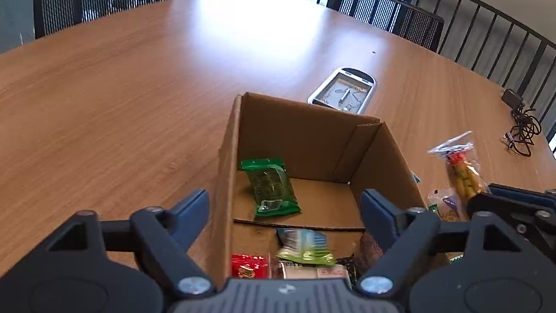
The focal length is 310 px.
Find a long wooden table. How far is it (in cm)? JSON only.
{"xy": [122, 100], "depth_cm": 40.7}
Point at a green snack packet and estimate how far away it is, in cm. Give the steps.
Pixel: (270, 186)
Endpoints: (260, 159), (279, 216)
Apparent size = sqrt((279 - 260)^2 + (216 - 159)^2) = 60 px
Real size ≈ 5.8 cm
Depth = focal length * real size / apparent size = 310 * 5.8 / 60 = 30.0 cm
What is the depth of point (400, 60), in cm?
82.4
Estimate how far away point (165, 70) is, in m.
0.50
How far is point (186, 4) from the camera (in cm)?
80.9
